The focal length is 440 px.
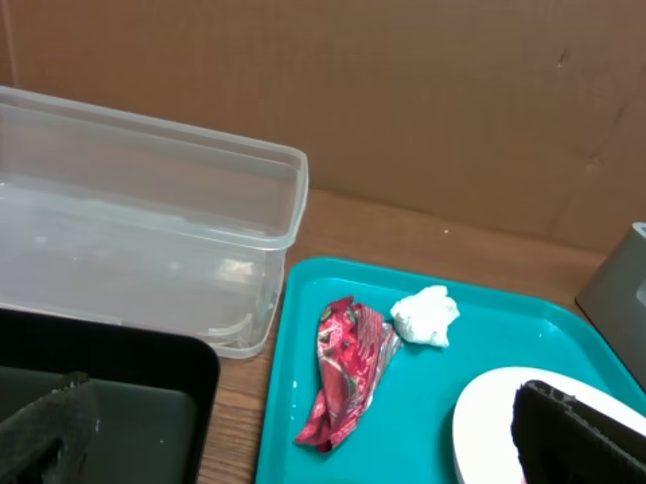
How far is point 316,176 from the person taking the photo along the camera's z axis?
619 mm

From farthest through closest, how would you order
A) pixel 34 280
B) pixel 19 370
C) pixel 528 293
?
pixel 528 293
pixel 34 280
pixel 19 370

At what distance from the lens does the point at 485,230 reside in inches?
24.70

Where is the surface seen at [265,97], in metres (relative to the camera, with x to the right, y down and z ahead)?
(-0.075, -0.189, 0.569)

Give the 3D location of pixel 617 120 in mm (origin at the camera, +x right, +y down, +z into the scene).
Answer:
(368, -153, 556)

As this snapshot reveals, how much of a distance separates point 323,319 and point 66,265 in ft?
0.633

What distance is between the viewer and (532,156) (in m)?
0.585

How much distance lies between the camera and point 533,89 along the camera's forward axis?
0.543 m

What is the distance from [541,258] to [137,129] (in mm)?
513

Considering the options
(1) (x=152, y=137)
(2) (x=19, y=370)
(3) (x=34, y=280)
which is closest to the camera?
(2) (x=19, y=370)

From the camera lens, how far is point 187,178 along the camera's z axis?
43.2 cm

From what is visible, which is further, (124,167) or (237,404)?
(124,167)

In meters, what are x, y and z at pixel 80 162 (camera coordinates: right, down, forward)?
(-0.243, -0.080, 0.427)

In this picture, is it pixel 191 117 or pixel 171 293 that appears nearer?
pixel 171 293

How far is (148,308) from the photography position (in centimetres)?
29.3

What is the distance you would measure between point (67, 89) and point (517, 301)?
0.624 meters

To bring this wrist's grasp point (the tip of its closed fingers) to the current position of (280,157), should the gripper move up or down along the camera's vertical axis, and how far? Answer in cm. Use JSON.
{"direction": "up", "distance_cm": 11.3}

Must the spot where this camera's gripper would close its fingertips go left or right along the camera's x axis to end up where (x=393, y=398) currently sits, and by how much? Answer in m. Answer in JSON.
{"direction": "right", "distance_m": 0.055}

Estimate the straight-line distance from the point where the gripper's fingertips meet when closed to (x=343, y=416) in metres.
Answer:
0.190

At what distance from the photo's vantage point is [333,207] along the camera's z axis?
58.0 centimetres

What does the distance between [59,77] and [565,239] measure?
74.4 cm

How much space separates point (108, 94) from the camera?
1.912ft

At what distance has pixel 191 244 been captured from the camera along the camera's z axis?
26.4cm

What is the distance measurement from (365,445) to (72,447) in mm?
226

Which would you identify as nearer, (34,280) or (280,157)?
(34,280)

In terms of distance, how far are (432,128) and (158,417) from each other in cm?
47.2

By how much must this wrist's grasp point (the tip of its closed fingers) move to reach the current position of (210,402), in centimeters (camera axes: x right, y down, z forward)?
(-5.9, 5.7, 14.9)
